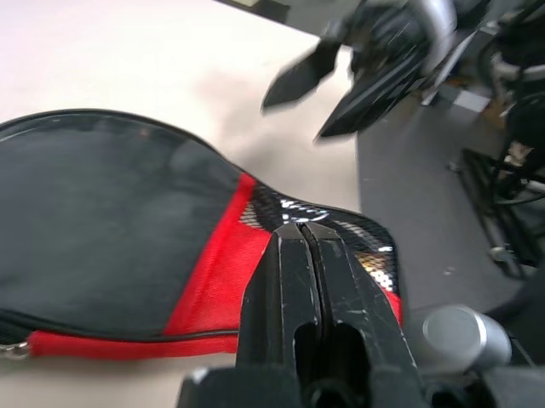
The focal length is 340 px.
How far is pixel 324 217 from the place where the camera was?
0.231 m

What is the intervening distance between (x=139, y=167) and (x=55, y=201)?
5.4 cm

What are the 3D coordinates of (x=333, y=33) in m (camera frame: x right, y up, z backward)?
(0.044, 0.124, -0.239)

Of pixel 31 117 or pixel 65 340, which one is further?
pixel 31 117

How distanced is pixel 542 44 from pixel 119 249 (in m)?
0.364

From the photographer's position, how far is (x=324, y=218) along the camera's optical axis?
230 millimetres

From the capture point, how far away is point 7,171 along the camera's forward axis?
0.189 metres

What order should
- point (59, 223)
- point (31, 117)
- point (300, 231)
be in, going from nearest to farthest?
point (300, 231)
point (59, 223)
point (31, 117)

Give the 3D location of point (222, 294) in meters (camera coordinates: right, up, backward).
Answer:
(-0.026, -0.046, -0.172)

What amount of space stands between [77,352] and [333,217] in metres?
0.164

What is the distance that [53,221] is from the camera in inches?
7.00

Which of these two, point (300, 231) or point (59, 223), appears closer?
point (300, 231)

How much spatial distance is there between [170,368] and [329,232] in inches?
4.50

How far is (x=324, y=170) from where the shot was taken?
30.3 centimetres

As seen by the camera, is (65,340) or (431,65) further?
(431,65)

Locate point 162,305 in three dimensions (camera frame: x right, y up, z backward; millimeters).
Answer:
(-54, -49, -165)

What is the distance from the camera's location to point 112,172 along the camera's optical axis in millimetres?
213

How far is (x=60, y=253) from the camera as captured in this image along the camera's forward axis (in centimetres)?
16.8

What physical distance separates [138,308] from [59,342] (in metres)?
0.034

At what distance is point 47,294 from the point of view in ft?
0.499

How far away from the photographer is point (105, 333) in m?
0.147

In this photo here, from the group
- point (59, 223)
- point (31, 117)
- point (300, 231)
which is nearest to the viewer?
point (300, 231)

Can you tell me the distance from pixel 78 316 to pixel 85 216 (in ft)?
0.196
